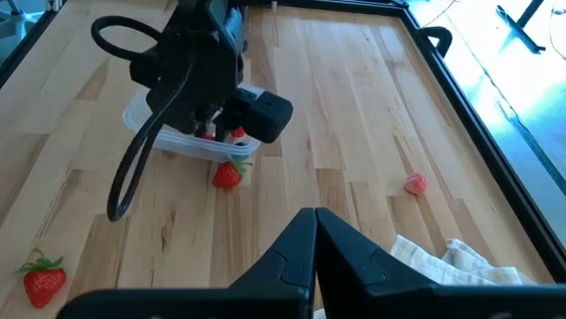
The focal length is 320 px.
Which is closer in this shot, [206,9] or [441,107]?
[206,9]

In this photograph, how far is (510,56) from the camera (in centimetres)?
260.7

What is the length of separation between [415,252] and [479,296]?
38.2 centimetres

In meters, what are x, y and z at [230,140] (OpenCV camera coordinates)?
(-0.070, -0.025, 0.435)

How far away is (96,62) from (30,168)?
22.5 centimetres

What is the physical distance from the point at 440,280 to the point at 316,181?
0.19 metres

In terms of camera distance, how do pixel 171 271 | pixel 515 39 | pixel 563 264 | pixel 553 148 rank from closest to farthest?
1. pixel 171 271
2. pixel 563 264
3. pixel 553 148
4. pixel 515 39

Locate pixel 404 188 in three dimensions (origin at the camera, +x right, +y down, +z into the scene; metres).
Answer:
(0.178, 0.042, 0.470)

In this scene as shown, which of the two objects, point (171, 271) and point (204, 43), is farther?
point (171, 271)

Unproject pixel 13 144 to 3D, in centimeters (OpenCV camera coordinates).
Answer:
(-34.6, -1.9, 41.2)

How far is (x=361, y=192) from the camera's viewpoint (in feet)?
1.49

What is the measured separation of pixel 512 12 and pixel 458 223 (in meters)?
3.58

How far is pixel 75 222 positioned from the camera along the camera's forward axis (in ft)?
1.18

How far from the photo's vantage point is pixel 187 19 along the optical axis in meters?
0.26

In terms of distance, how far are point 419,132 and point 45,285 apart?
0.55 meters

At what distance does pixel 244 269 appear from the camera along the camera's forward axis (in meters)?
0.36

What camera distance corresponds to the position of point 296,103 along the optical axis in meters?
0.55

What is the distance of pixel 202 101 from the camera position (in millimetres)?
299

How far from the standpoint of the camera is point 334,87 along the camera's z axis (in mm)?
590

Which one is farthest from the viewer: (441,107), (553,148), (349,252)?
(553,148)

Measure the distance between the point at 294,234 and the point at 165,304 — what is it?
0.05 m

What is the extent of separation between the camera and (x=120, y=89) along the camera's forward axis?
0.50 meters

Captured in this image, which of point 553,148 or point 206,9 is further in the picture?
point 553,148
